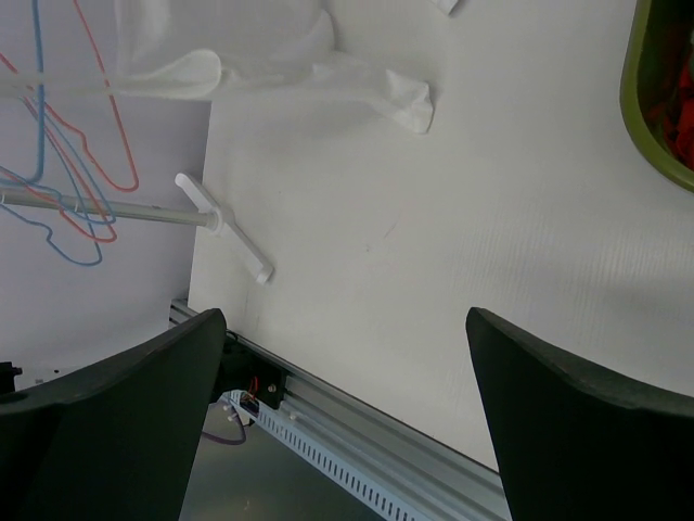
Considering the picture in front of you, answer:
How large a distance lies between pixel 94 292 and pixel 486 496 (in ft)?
2.54

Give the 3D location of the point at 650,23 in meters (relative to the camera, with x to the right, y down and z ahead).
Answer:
(0.171, -0.137, 0.238)

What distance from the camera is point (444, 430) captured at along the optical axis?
492mm

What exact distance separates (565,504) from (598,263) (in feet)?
1.20

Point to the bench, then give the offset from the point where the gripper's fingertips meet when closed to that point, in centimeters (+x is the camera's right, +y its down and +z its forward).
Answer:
(434,217), offset (10.4, -7.6, 35.7)

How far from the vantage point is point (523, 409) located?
0.337 feet

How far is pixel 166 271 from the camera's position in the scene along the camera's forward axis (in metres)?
0.93

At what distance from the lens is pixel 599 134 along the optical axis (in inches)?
15.48

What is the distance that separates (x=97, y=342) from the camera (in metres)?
0.85

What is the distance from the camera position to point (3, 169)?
686 mm

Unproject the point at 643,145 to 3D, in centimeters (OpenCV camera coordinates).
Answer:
(16.4, -6.7, 23.3)

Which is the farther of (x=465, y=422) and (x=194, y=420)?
(x=465, y=422)

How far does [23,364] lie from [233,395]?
384 millimetres

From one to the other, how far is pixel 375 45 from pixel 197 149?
515mm

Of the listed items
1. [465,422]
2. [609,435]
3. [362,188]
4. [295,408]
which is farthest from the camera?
[295,408]

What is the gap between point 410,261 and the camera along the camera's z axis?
1.732 feet

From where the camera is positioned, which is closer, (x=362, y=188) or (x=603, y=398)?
(x=603, y=398)

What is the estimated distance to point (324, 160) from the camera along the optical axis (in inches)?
24.98
